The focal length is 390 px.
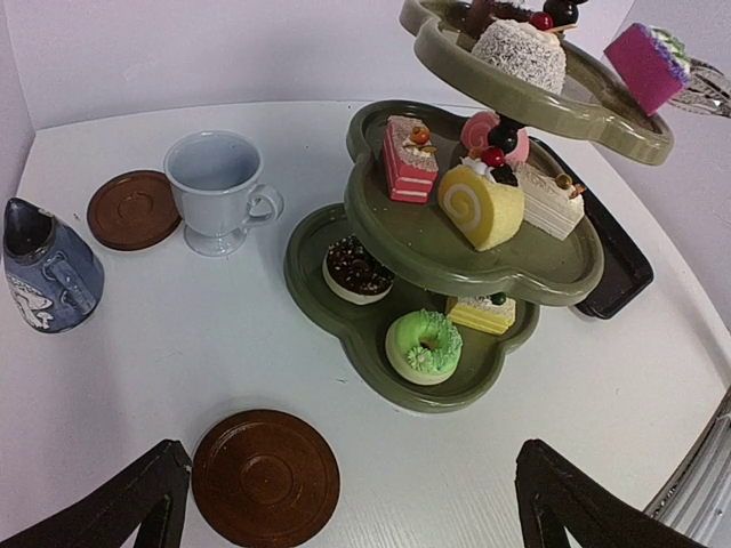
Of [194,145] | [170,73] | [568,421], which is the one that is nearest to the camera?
[194,145]

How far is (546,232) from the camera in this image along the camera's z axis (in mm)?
288

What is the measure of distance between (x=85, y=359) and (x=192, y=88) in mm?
411

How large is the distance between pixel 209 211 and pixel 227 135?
0.258 ft

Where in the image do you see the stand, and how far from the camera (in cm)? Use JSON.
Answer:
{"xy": [451, 260], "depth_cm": 24.1}

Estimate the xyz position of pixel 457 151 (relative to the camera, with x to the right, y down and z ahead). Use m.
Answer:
(0.095, -0.107, 0.337)

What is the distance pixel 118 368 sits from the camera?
0.27 meters

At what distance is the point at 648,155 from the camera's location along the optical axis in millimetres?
166

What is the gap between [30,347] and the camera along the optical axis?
0.836 feet

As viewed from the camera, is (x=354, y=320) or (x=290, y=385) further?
(x=354, y=320)

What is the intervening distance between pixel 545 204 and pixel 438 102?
50.4cm

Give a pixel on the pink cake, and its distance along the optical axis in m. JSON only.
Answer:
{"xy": [648, 64], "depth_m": 0.158}

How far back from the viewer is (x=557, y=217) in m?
0.28

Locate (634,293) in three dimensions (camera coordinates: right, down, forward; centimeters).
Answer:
(41.7, 3.9, 47.4)

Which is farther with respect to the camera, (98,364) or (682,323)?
(682,323)

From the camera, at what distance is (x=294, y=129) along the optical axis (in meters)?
0.51

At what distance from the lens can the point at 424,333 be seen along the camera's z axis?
335mm

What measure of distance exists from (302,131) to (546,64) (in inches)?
15.74

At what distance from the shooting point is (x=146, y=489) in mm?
71
